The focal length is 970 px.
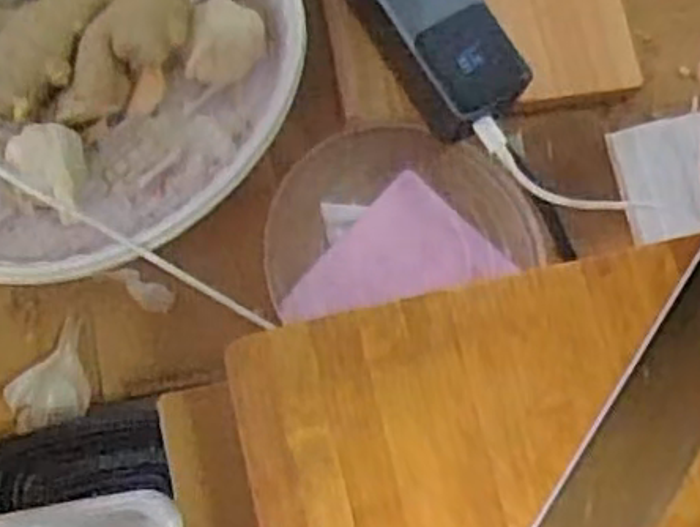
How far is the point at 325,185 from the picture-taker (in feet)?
1.957

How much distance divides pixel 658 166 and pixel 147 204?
12.66 inches

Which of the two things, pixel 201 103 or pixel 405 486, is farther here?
pixel 201 103

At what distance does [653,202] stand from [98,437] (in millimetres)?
367

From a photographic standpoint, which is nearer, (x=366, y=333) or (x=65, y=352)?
(x=366, y=333)

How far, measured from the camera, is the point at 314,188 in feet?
1.934

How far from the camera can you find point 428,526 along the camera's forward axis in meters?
0.414

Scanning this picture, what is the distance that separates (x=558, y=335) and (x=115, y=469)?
0.253 m

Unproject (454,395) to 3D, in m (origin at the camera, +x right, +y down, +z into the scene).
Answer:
(0.045, 0.057, 0.423)

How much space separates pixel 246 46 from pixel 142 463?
246 mm

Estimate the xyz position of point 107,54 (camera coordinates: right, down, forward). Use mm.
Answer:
(-137, -118, 543)

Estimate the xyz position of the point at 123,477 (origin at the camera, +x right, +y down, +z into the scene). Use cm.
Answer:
(-12.4, 11.7, 52.8)

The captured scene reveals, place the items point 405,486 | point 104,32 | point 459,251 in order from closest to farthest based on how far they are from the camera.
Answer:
point 405,486
point 104,32
point 459,251

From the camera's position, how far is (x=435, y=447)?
419 millimetres

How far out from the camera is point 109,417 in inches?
20.62

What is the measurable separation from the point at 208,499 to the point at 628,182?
33.6 cm

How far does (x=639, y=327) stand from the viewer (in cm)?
43.1

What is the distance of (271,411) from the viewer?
41.5 centimetres

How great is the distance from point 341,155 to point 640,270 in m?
0.219

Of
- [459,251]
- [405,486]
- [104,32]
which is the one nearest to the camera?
[405,486]

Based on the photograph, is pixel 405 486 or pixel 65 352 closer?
pixel 405 486

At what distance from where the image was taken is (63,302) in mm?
573

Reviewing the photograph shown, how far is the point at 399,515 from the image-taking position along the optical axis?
0.414m
